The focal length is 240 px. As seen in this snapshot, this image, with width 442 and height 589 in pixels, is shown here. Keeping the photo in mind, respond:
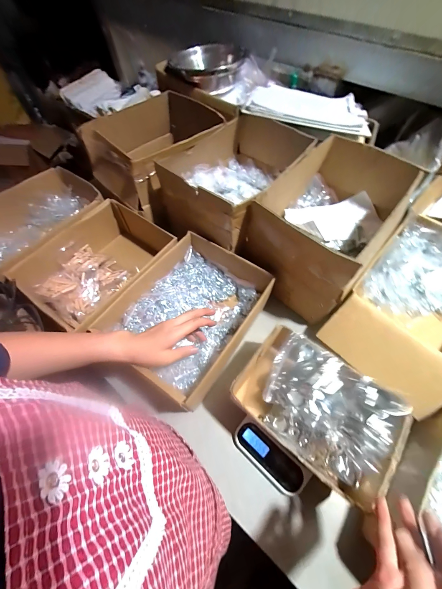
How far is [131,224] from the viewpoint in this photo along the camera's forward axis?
0.681 meters

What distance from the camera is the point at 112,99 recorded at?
1029 mm

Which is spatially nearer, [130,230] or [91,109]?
[130,230]

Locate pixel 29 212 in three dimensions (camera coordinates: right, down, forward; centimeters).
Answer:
(-56.7, -24.2, 70.3)

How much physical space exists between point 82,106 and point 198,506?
1.457 meters

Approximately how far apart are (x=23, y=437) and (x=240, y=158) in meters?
0.779

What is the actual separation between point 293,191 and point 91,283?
54.4 centimetres

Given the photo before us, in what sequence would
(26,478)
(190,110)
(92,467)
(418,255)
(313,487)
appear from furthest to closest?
(190,110) > (418,255) > (313,487) > (92,467) > (26,478)

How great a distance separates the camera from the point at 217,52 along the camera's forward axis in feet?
2.400

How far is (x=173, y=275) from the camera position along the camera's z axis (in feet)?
1.896

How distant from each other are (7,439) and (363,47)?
1.003 metres

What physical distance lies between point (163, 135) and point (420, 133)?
744 mm

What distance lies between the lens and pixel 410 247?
56.6cm

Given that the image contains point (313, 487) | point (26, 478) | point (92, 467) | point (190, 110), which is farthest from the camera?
point (190, 110)

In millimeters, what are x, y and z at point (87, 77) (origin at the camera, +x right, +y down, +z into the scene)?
(-622, -1013, 1109)

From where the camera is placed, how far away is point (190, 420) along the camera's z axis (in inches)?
18.86

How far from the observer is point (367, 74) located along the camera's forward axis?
0.652 meters

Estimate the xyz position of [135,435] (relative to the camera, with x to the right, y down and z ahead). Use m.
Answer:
(-0.100, 0.165, 0.279)

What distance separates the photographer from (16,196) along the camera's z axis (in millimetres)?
681

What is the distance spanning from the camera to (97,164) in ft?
2.126

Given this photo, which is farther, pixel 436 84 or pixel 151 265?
pixel 436 84

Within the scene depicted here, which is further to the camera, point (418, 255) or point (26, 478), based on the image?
point (418, 255)

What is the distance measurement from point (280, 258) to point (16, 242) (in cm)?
73.0
